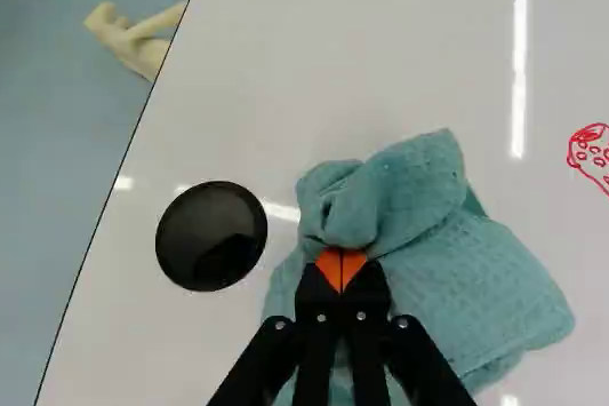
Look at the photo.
The round black grommet @ (213, 237) measures 0.090 meters across.
The round black grommet @ (213, 237) has a depth from the camera of 0.218 meters.
